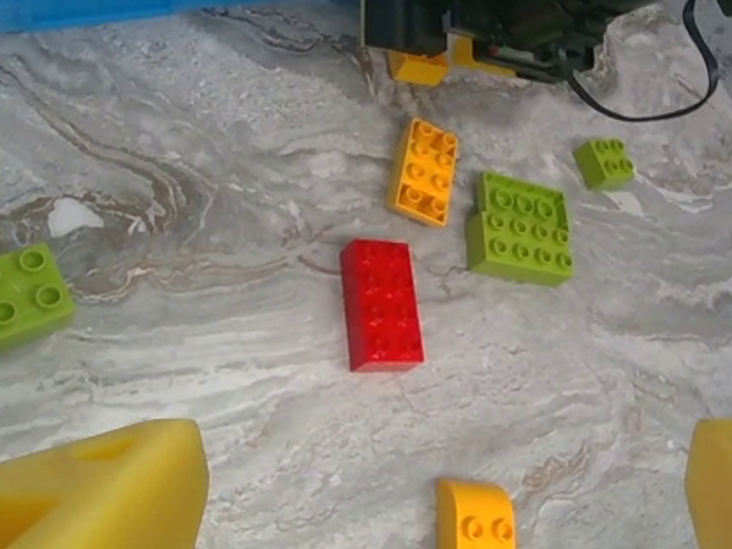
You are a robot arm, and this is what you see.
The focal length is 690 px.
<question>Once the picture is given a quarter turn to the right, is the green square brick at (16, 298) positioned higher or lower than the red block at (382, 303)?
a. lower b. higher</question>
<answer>b.</answer>
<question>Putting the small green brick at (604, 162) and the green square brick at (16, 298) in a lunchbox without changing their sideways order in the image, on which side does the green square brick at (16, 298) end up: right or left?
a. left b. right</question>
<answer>a.</answer>
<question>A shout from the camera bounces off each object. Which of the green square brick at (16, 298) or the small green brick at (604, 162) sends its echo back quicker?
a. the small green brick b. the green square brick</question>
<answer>b.</answer>
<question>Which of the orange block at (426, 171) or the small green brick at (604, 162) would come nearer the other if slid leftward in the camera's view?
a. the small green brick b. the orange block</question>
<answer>a.</answer>
